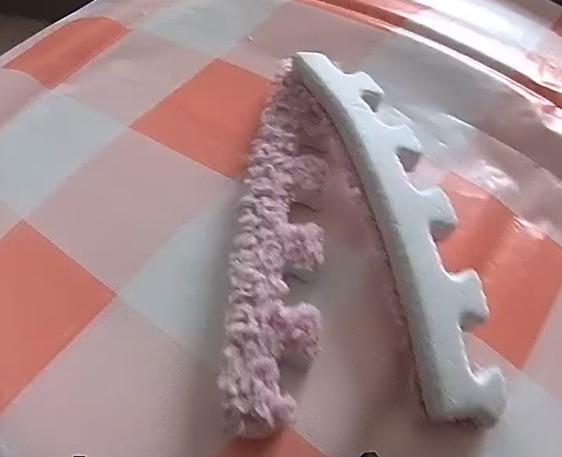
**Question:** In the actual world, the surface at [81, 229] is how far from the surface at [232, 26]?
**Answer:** 5.2 in

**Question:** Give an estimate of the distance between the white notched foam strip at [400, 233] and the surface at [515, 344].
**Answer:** 2.0 in

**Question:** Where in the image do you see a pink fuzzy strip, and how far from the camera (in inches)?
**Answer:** [269, 281], 5.1 in

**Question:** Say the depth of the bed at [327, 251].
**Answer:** I don't see the bed anywhere in the frame.

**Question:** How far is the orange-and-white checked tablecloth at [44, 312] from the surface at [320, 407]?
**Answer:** 3.5 in

